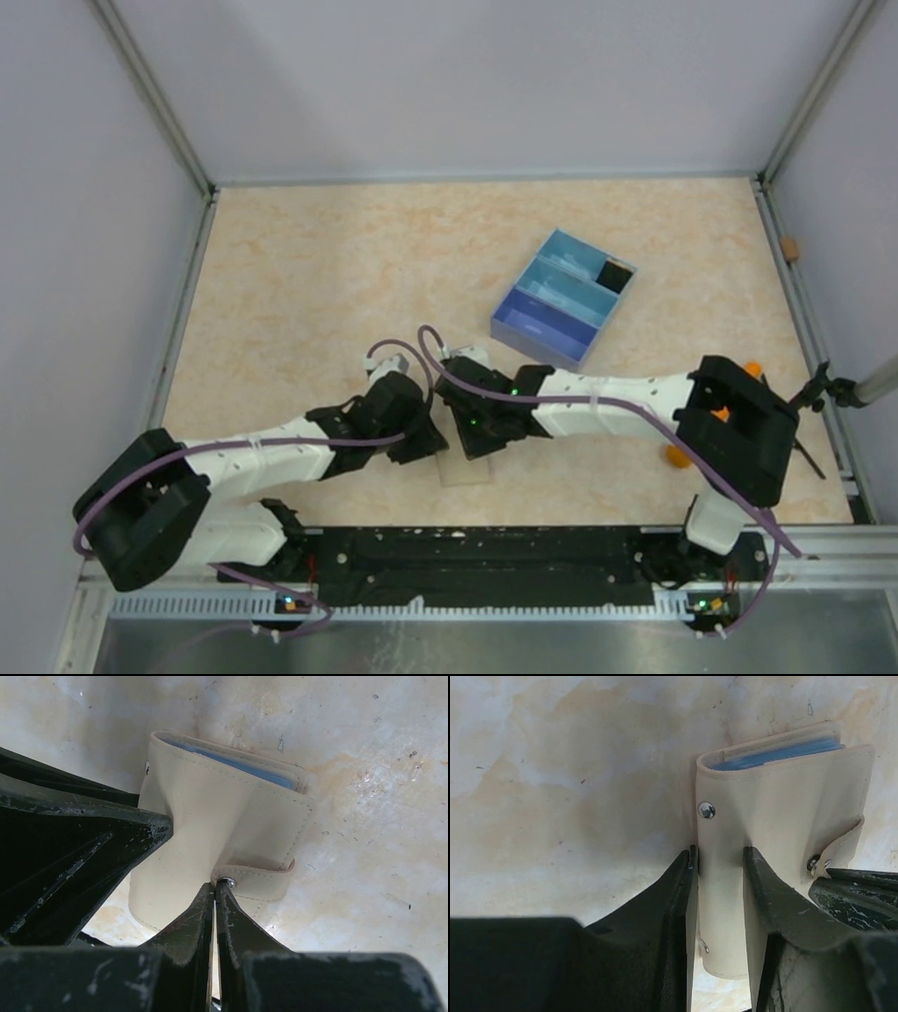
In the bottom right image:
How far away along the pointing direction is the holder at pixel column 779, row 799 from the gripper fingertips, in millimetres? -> Something like 12 mm.
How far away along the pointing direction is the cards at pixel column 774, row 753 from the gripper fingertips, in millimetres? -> Something like 30 mm.
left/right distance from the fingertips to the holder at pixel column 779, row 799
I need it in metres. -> 0.022 m to the right, more or less.
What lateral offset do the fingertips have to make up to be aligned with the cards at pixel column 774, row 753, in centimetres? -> Best guess: 2.2 cm to the right.
